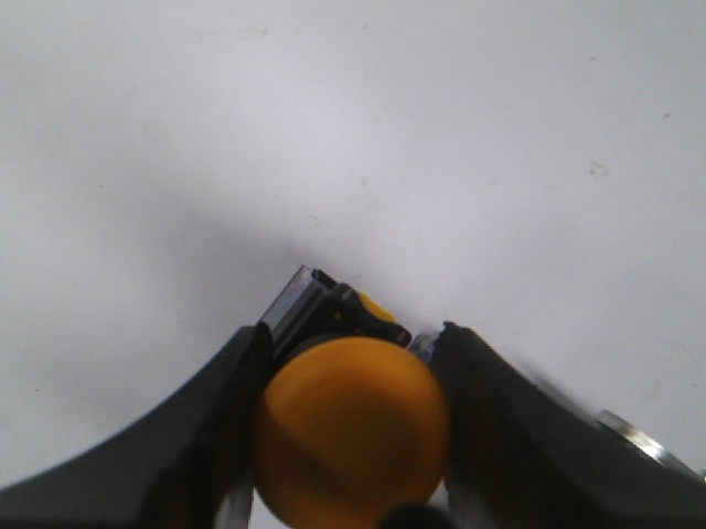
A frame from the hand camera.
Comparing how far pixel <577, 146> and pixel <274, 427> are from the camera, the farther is pixel <577, 146>.
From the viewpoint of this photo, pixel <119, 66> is 19.8cm away.
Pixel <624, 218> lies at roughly 24.3cm from the camera.
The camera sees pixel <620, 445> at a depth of 7.6cm.
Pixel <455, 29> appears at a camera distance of 22.2cm.
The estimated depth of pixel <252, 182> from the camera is 21.0cm.
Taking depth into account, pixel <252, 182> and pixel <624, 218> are 16.4cm apart.
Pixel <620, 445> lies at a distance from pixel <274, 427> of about 5.8cm.
